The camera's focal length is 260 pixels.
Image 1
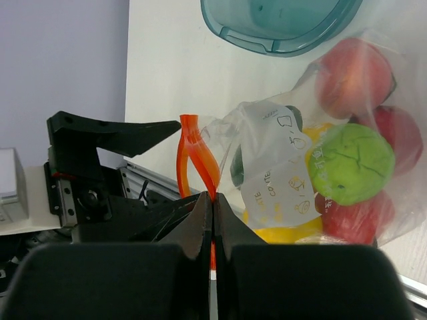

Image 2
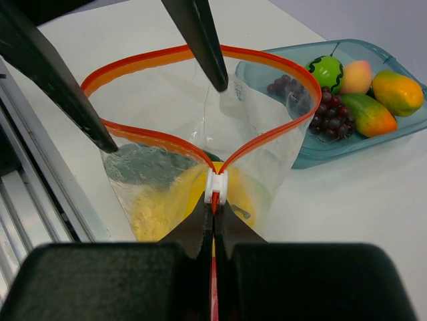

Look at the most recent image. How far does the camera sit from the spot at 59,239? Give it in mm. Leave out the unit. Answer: 344
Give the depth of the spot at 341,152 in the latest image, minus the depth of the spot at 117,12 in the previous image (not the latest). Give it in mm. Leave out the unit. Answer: -371
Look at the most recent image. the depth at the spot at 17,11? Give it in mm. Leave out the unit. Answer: 96
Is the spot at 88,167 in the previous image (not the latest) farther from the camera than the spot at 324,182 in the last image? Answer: No.
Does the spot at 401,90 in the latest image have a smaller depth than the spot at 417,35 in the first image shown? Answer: No.
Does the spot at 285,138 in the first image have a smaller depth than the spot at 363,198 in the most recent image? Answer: Yes.
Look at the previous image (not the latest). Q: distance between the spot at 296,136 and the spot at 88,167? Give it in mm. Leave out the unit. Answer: 193
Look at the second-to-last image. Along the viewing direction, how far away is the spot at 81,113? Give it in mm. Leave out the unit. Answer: 749
